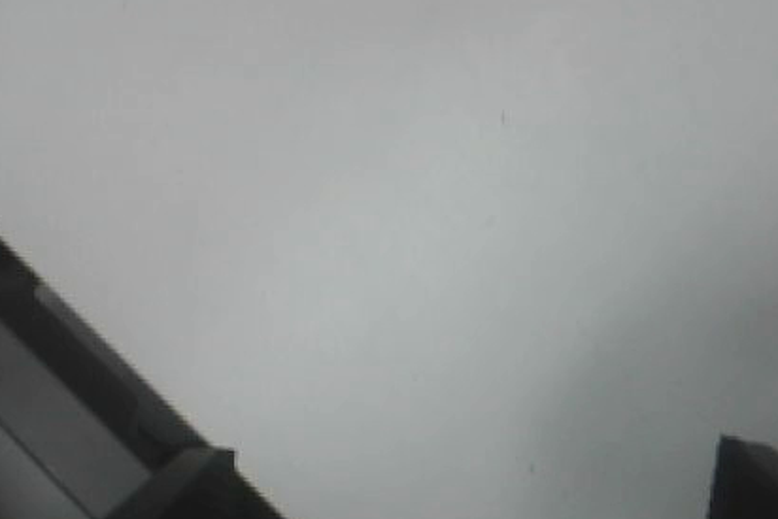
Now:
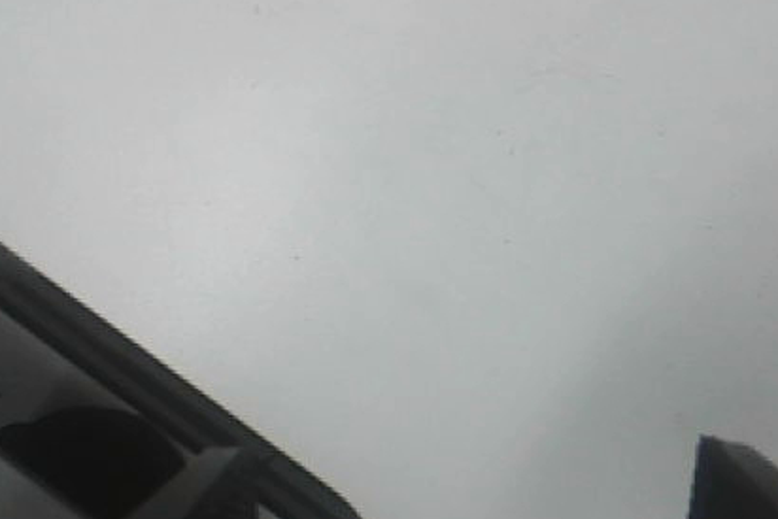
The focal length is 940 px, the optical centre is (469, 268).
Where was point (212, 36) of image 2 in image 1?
[437, 142]
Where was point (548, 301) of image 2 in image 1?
out of view
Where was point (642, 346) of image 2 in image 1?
out of view
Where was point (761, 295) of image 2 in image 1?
out of view
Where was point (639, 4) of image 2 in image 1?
out of view
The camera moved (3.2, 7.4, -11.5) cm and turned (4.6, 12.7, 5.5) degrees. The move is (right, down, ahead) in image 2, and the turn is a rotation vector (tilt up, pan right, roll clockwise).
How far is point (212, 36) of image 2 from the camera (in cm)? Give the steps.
In image 1: (437, 142)
Lens distortion: small
Without the rotation = (437, 142) rotated by (-4.6, -12.7, -5.5) degrees = (216, 229)
Disparity in y = 229 - 36 = 193 px
Pixels from centre = 229 - 268 = -39 px
Depth = (focal length * move down - pixels from centre * move ahead) / disparity = (940 * 7.4 - (-39) * (-11.5)) / 193 = (6956 - 448.5) / 193 = 6507.5 / 193 = 33.7 cm
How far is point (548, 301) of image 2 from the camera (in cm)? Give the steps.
In image 1: out of view, so can't triangulate
Depth: about 33.2 cm
